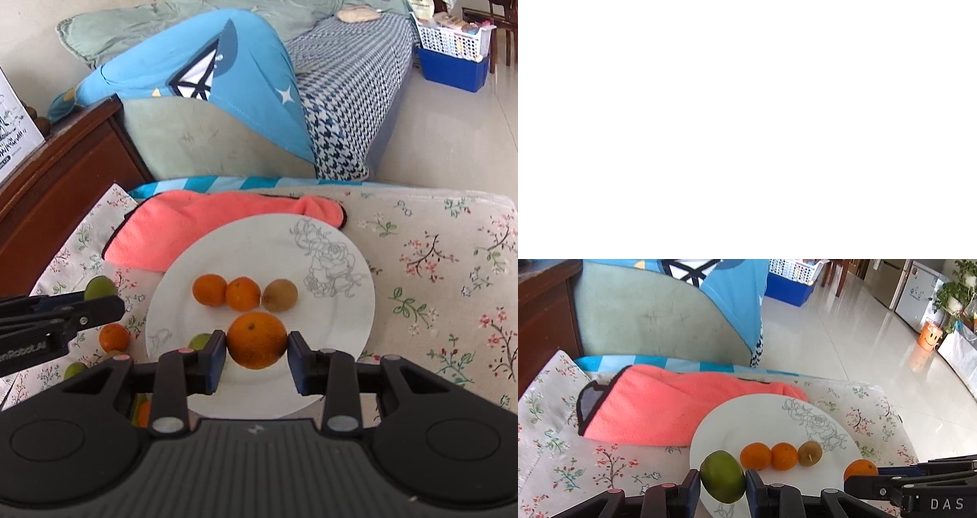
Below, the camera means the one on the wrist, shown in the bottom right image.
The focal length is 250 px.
### What does the green fruit located at (722,476) measure across? Tell me briefly.
Something like 2.6 centimeters.

### depth from camera for the green fruit located at (722,476)
Tell me briefly.
Close to 14.3 centimeters.

### How much distance lies between the white plate located at (757,418) and the green fruit located at (722,476), point to point? Tell me briefly.
Just about 17.0 centimeters.

